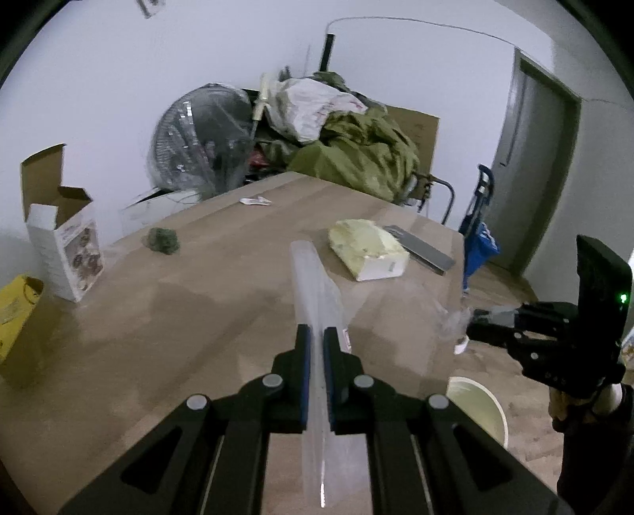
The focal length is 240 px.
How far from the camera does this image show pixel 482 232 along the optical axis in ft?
3.586

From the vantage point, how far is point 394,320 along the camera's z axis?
1.032 ft

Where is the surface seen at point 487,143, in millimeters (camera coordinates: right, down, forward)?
(1424, -1029, 1395)

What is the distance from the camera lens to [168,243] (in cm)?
35.1

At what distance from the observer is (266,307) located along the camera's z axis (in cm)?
30.4

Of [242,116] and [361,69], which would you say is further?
[361,69]

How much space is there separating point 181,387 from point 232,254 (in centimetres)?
23.5

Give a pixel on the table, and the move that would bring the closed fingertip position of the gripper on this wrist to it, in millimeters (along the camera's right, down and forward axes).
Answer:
[198,317], offset (-139, 24, 140)

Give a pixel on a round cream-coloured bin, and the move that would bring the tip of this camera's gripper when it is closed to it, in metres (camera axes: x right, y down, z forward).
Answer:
(482, 408), offset (0.356, 0.257, 0.226)

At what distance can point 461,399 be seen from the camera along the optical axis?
0.393 m

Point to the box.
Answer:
(75, 254)

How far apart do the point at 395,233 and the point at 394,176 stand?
376 mm

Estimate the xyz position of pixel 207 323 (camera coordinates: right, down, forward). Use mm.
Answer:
(-126, 64, 266)

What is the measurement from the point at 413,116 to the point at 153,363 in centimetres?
202.5

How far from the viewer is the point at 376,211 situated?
600 millimetres

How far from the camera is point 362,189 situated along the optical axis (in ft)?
2.396

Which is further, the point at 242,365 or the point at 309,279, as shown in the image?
the point at 242,365

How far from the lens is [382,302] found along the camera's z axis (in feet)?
1.115

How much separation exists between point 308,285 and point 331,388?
72mm

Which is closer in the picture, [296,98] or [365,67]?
[296,98]
